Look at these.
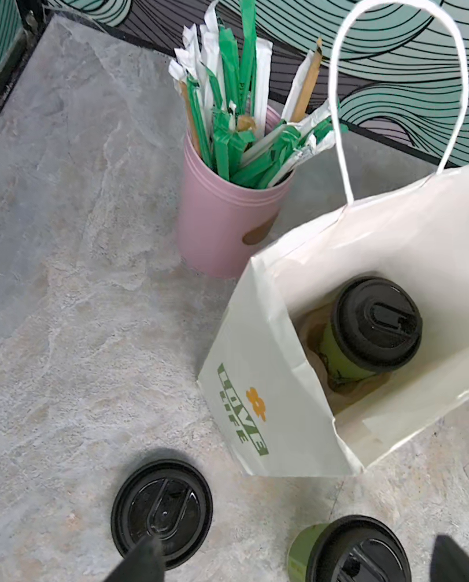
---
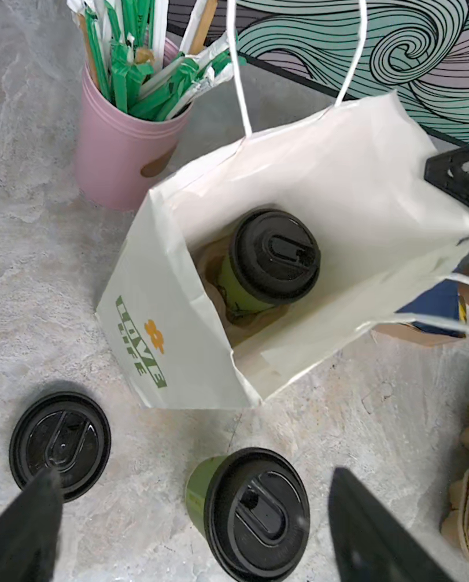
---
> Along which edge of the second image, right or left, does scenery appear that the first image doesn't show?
right
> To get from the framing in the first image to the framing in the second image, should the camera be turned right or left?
right
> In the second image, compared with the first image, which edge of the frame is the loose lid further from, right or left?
right
